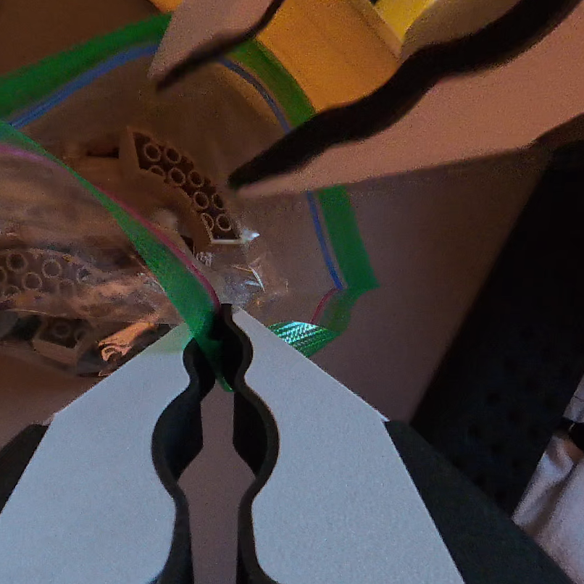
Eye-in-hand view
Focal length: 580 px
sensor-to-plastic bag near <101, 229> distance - 13.8cm
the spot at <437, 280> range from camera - 33.6cm
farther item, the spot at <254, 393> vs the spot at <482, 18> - The spot at <482, 18>
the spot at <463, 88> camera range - 12.2cm
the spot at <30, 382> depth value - 21.5cm
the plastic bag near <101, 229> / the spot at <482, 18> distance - 9.8cm
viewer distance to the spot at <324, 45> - 19.2cm
